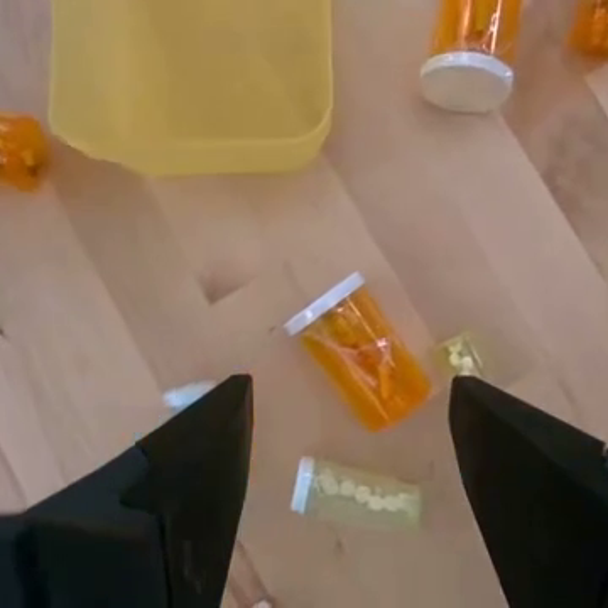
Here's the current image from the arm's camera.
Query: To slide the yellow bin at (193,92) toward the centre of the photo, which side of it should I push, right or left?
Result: left
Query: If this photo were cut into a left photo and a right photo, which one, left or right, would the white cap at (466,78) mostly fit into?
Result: right
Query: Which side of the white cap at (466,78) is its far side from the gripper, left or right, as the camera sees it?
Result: right
